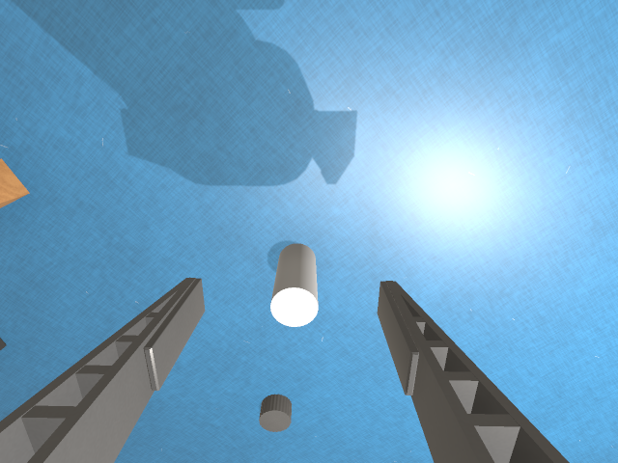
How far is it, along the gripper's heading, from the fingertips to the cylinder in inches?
3.2
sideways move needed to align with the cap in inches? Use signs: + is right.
-1.2
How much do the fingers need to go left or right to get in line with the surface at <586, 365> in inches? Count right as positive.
12.3
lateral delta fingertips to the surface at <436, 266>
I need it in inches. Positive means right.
5.0
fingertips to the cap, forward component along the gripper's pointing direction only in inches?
5.8
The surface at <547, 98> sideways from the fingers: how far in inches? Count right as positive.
7.4
